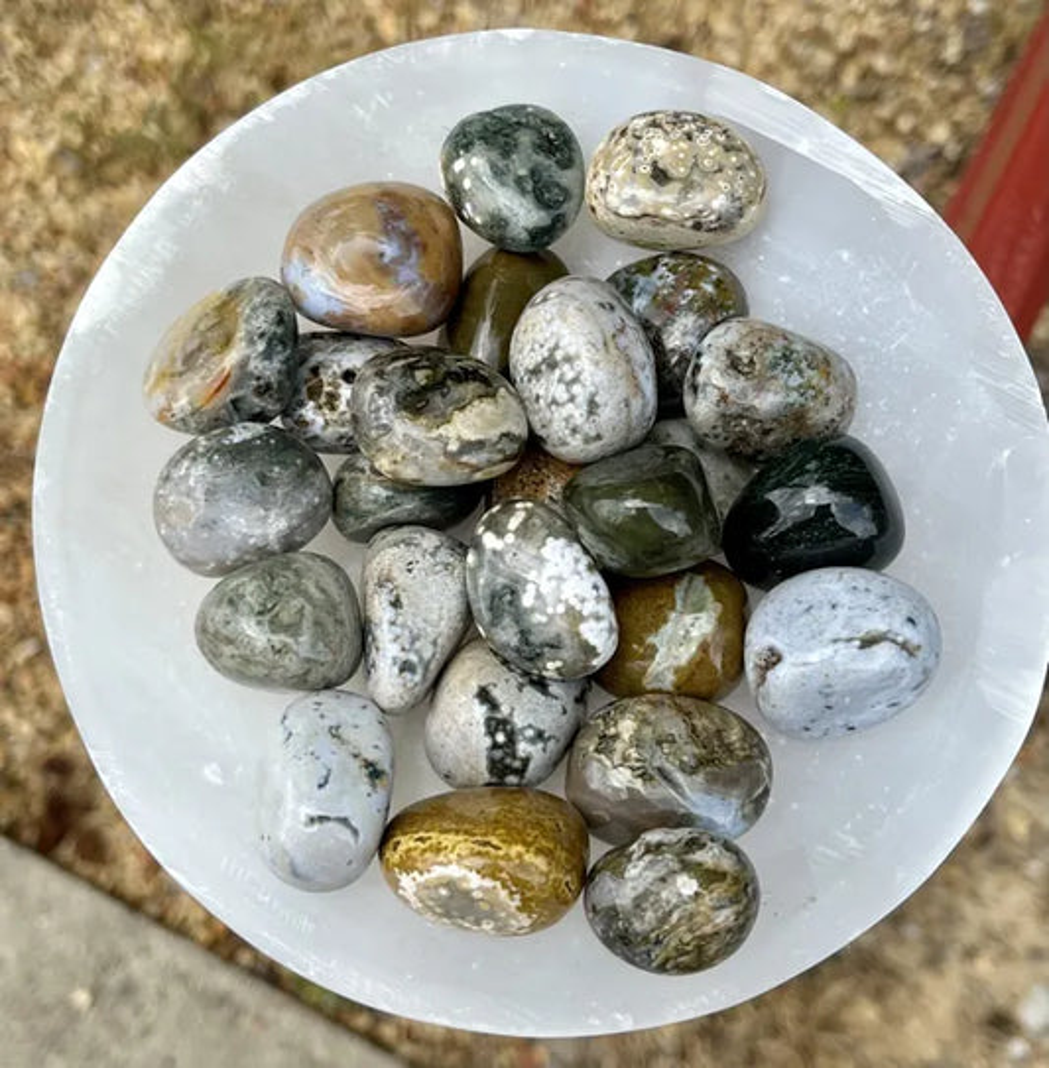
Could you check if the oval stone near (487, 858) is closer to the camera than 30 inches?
yep
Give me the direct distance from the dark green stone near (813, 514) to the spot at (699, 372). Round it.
approx 1 inch
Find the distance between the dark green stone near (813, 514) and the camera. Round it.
I'd say 11 inches.
